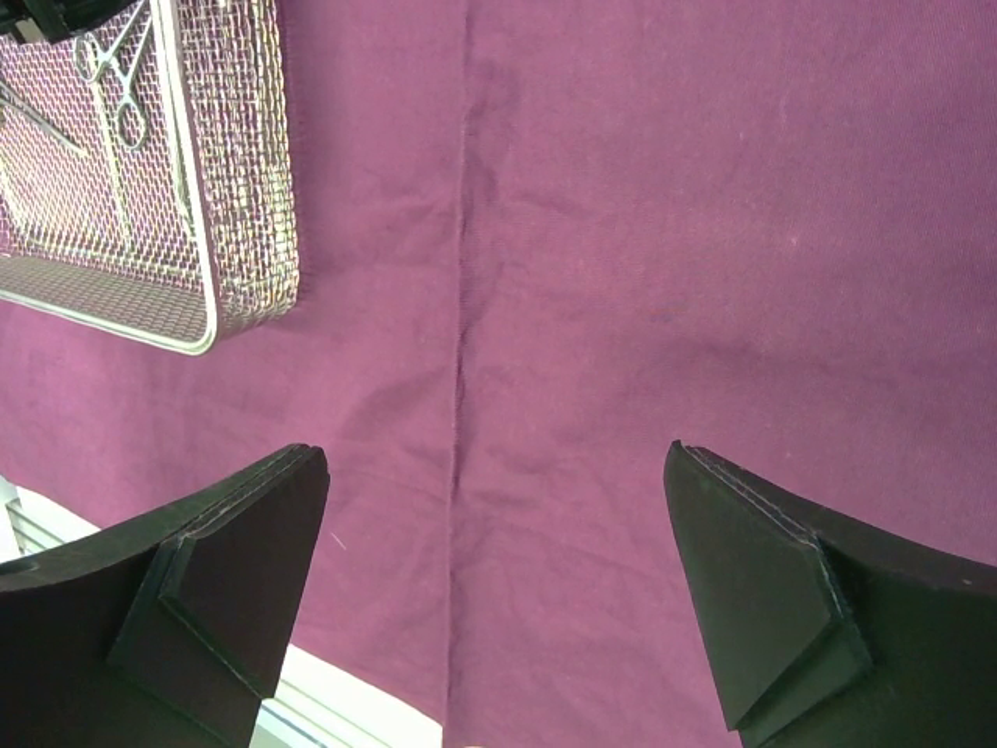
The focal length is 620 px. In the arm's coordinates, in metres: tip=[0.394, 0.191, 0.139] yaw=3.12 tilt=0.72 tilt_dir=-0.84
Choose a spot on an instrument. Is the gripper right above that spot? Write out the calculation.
Instrument: pixel (91, 61)
Going straight down, the gripper lands at: (648, 322)
Offset right in the picture ≈ -0.363 m
Offset up in the picture ≈ 0.114 m
Picture right, in the arm's axes = (cos(yaw), sin(yaw)) = (cos(3.12), sin(3.12)) = (-1.000, 0.022)
Picture up, in the arm's axes = (-sin(yaw), cos(yaw)) = (-0.022, -1.000)
Move = offset right · picture right + offset up · picture up = -0.363 · (-1.000, 0.022) + 0.114 · (-0.022, -1.000) = (0.360, -0.122) m
Goal = tip + move = (0.394, 0.191) + (0.360, -0.122) = (0.754, 0.069) m
Length of the move = √(0.360² + (-0.122)²) = 0.380 m
Lined up (within 0.02 m)? 0.380 ≥ 0.02, so no
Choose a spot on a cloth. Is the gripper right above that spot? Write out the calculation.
Cloth: pixel (608, 232)
Going straight down, the gripper lands at: (648, 322)
Offset right in the picture ≈ -0.020 m
Offset up in the picture ≈ 0.036 m
Picture right, in the arm's axes = (cos(yaw), sin(yaw)) = (cos(3.12), sin(3.12)) = (-1.000, 0.022)
Picture up, in the arm's axes = (-sin(yaw), cos(yaw)) = (-0.022, -1.000)
Move = offset right · picture right + offset up · picture up = -0.020 · (-1.000, 0.022) + 0.036 · (-0.022, -1.000) = (0.019, -0.036) m
Goal = tip + move = (0.394, 0.191) + (0.019, -0.036) = (0.413, 0.155) m
Length of the move = √(0.019² + (-0.036)²) = 0.041 m
Lined up (within 0.02 m)? 0.041 ≥ 0.02, so no
